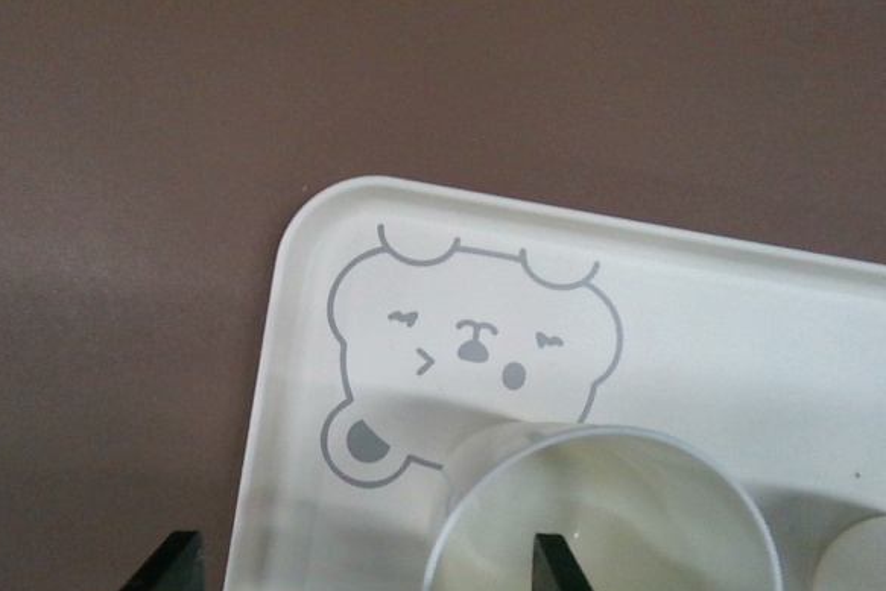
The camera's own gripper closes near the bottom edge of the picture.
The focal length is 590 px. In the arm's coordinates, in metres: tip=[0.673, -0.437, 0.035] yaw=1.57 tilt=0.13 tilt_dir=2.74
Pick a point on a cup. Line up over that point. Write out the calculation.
Cup: at (664, 535)
Where the gripper would land: (369, 531)
Gap right in the picture ≈ 0.093 m
Gap up in the picture ≈ 0.001 m
Picture right, in the arm's axes = (cos(yaw), sin(yaw)) = (cos(1.57), sin(1.57)) = (0.001, 1.000)
Picture up, in the arm's axes = (-sin(yaw), cos(yaw)) = (-1.000, 0.001)
Move = gap right × picture right + gap up × picture up = 0.093 × (0.001, 1.000) + 0.001 × (-1.000, 0.001) = (-0.001, 0.093) m
Goal = tip + move = (0.673, -0.437) + (-0.001, 0.093) = (0.672, -0.344) m
Length of the move = √((-0.001)² + 0.093²) = 0.093 m
Lined up already (within 0.02 m)? 0.093 ≥ 0.02, so no
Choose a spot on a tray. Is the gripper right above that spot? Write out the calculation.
Tray: at (435, 312)
Where the gripper would land: (369, 531)
Gap right in the picture ≈ 0.024 m
Gap up in the picture ≈ 0.074 m
Picture right, in the arm's axes = (cos(yaw), sin(yaw)) = (cos(1.57), sin(1.57)) = (0.001, 1.000)
Picture up, in the arm's axes = (-sin(yaw), cos(yaw)) = (-1.000, 0.001)
Move = gap right × picture right + gap up × picture up = 0.024 × (0.001, 1.000) + 0.074 × (-1.000, 0.001) = (-0.074, 0.024) m
Goal = tip + move = (0.673, -0.437) + (-0.074, 0.024) = (0.599, -0.413) m
Length of the move = √((-0.074)² + 0.024²) = 0.078 m
Lined up (within 0.02 m)? 0.078 ≥ 0.02, so no
